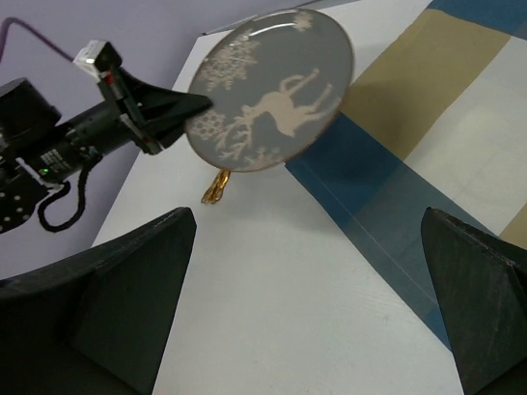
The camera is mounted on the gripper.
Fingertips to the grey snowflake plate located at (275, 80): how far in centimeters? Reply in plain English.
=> About 30.9 cm.
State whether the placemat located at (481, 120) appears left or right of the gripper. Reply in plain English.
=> Pretty sure it's right.
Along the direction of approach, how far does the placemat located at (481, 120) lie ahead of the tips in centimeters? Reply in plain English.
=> Something like 23.1 cm.
